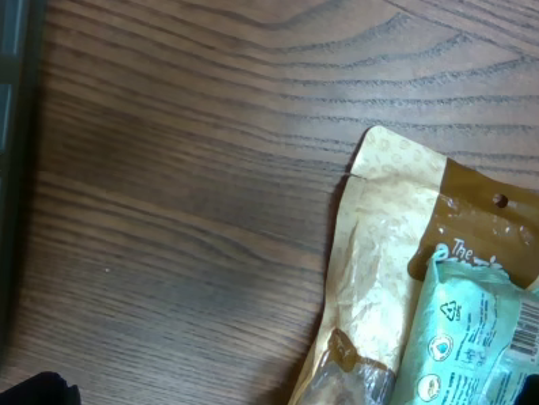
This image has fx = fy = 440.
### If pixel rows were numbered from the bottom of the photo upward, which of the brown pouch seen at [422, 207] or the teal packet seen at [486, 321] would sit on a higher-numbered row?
The brown pouch

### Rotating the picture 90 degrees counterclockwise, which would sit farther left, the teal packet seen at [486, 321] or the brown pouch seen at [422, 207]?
The brown pouch

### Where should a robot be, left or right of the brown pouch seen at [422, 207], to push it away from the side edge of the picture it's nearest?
Right

